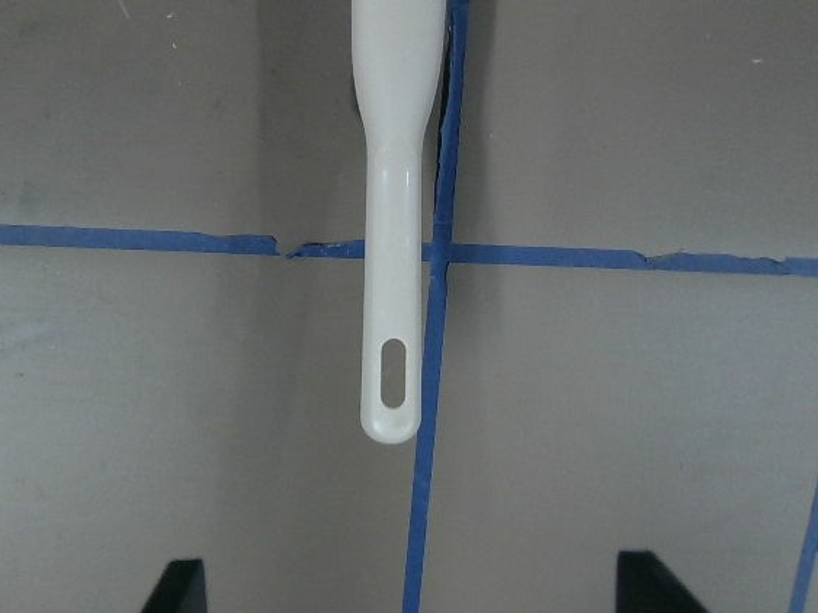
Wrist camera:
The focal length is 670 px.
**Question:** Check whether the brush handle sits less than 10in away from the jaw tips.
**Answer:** Yes

